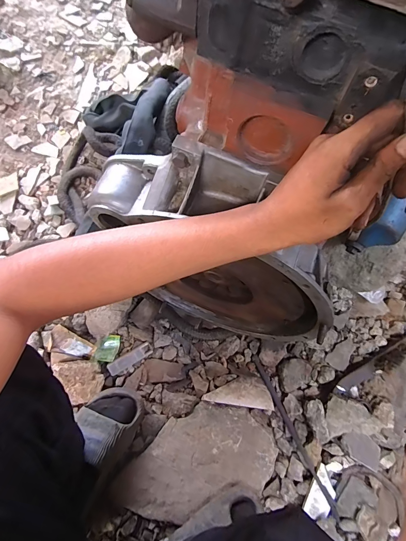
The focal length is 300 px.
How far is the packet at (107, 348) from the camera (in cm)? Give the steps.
Opposite edges: (115, 335), (101, 362)
Physical span ≈ 7.1 cm
Span in pixels = √((115 − 101)² + (362 − 335)²) = 30 px
Distance from the camera = focal length × physical span / span in pixels = 300 × 7.1 / 30 = 71.0 cm
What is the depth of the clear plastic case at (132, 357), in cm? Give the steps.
Opposite edges: (108, 372), (151, 347)
Physical span ≈ 11.2 cm
Span in pixels = √((151 − 108)² + (372 − 347)²) = 50 px
Distance from the camera = focal length × physical span / span in pixels = 300 × 11.2 / 50 = 67.2 cm
